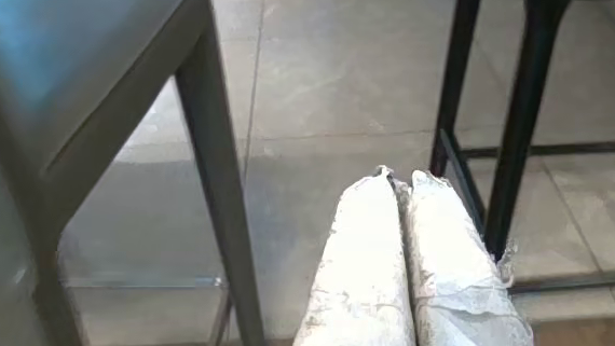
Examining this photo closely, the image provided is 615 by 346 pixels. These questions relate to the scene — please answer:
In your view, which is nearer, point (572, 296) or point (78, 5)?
point (78, 5)

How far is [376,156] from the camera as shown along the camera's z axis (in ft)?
4.96

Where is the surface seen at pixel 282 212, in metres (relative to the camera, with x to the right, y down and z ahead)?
(-0.048, 0.079, 1.351)

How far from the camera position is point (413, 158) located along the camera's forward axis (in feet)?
4.96

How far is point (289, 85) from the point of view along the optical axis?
5.964 ft

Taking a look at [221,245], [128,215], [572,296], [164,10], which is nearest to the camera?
[164,10]

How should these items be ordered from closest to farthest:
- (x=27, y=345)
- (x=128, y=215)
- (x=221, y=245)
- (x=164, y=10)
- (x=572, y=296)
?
(x=27, y=345), (x=164, y=10), (x=221, y=245), (x=572, y=296), (x=128, y=215)

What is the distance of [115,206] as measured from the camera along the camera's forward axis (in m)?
1.41

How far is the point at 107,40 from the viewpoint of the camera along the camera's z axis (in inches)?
21.43

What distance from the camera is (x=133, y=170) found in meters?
1.51

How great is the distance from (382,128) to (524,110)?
77.8cm

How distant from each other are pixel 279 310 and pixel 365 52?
3.386ft

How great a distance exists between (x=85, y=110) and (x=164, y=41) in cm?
14.4

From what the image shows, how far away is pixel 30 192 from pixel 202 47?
0.35 m

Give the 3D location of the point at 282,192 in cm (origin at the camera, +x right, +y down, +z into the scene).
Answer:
(-4.9, 4.2, 140.9)

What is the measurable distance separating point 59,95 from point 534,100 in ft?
1.84

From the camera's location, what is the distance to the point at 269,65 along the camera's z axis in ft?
6.33

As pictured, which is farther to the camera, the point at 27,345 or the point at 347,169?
the point at 347,169

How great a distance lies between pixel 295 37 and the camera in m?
2.09

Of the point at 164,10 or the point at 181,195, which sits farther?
the point at 181,195

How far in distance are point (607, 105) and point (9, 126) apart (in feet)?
5.06

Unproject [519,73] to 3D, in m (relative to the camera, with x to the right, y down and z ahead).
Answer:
(0.246, -0.114, 0.820)

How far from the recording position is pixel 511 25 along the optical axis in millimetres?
2079
